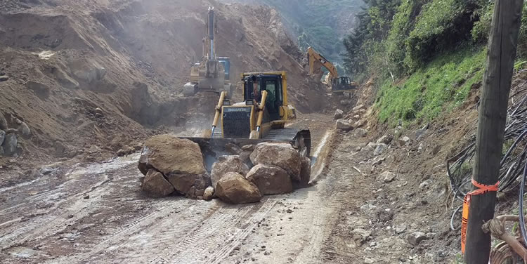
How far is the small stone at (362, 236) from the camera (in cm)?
653.5
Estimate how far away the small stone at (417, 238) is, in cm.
568.0
